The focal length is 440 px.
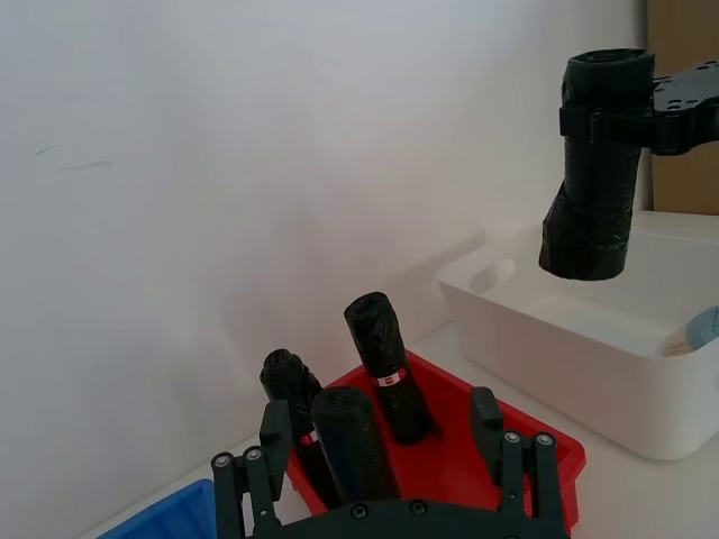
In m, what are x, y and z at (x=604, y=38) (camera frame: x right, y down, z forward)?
(0.396, -0.364, 0.712)

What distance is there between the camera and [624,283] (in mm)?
527

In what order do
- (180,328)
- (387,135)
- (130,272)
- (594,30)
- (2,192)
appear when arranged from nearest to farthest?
(2,192), (130,272), (180,328), (387,135), (594,30)

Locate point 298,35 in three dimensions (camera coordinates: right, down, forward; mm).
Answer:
(-70, -251, 486)

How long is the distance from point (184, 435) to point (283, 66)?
1.404 feet

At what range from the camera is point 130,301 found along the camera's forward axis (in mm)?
451

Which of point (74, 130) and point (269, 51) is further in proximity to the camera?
point (269, 51)

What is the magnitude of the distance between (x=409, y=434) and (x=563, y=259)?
0.235m

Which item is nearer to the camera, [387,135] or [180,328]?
[180,328]

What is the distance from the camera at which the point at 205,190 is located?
18.43 inches

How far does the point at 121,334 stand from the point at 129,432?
11.1cm

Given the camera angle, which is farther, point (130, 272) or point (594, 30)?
point (594, 30)

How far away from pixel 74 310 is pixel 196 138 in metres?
0.208

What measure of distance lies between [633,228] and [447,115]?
0.421 metres

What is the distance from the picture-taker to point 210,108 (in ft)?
1.498

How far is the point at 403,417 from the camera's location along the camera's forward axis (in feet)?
1.411

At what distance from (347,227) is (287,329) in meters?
0.146

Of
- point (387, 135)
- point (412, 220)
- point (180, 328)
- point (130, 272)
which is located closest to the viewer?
point (130, 272)

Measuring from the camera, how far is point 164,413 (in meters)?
0.486

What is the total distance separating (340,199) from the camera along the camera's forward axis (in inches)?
21.44

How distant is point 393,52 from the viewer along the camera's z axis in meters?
0.543

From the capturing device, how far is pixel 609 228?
0.932ft

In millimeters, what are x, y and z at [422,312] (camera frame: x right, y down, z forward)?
(88, 72, 636)
